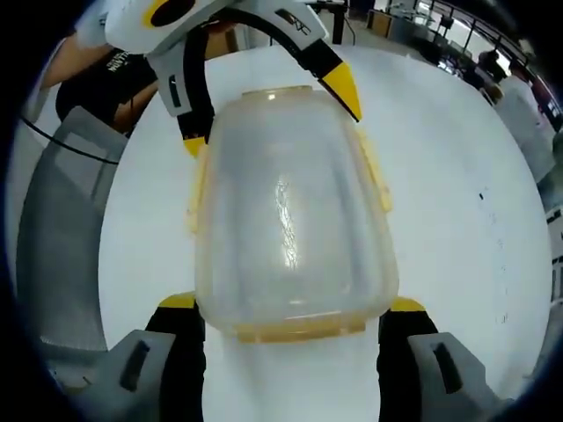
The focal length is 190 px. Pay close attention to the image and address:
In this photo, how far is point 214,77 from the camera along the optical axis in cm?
28.6

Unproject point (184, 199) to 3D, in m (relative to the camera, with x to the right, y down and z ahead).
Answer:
(-0.116, -0.016, 0.183)

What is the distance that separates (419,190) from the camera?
174 mm

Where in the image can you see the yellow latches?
(374, 177)

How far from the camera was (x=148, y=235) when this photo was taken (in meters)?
0.17

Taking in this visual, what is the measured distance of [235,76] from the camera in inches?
10.95

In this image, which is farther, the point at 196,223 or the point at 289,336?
the point at 196,223

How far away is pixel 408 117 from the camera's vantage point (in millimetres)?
220

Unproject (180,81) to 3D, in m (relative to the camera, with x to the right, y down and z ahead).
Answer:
(-0.079, -0.096, 0.093)

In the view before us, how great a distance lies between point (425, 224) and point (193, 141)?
0.23 meters

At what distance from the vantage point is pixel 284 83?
0.834 feet

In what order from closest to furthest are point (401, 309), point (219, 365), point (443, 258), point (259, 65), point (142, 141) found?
point (401, 309), point (219, 365), point (443, 258), point (142, 141), point (259, 65)

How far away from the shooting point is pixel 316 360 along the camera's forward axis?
0.12 metres

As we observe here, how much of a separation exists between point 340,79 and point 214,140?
0.336 ft

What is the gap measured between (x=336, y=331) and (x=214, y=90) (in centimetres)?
36.9

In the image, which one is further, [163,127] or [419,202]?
[163,127]

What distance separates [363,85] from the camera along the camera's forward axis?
0.820 ft

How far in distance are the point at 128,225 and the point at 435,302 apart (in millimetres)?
366
